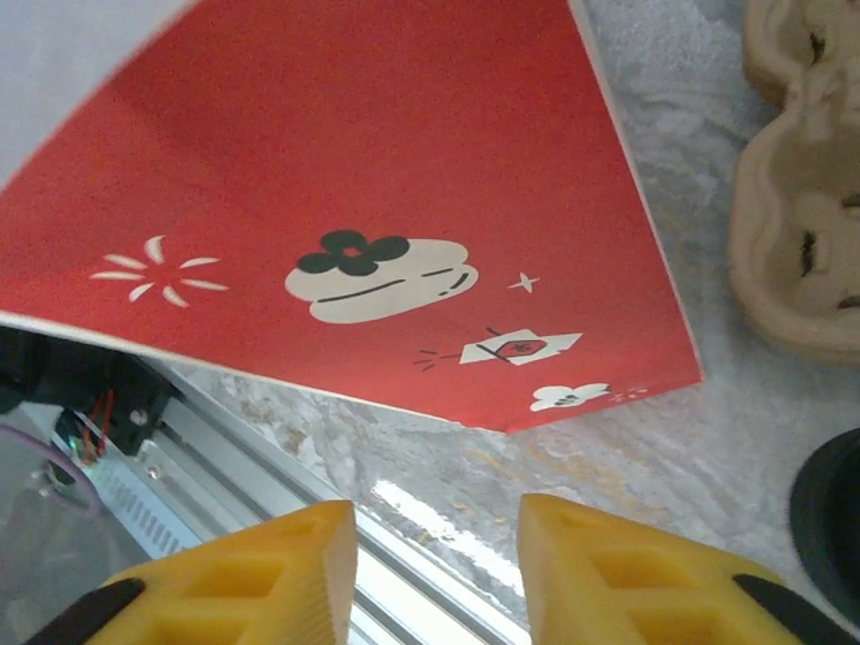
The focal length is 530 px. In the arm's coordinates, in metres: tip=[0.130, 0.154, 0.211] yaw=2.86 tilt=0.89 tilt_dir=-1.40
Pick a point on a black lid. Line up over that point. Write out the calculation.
Black lid: pixel (836, 518)
Where the gripper would land: (627, 508)
Gap right in the image ≈ 0.079 m
Gap up in the image ≈ -0.004 m
Image right, in the arm's axes = (cos(yaw), sin(yaw)) = (cos(2.86), sin(2.86)) = (-0.961, 0.278)
Image up, in the arm's axes = (-sin(yaw), cos(yaw)) = (-0.278, -0.961)
Move = gap right × image right + gap up × image up = 0.079 × (-0.961, 0.278) + (-0.004) × (-0.278, -0.961) = (-0.075, 0.026) m
New position = tip + move = (0.130, 0.154) + (-0.075, 0.026) = (0.055, 0.180) m
Length of the move = √((-0.075)² + 0.026²) = 0.079 m
Lined up before moving (within 0.02 m)? 0.079 ≥ 0.02, so no
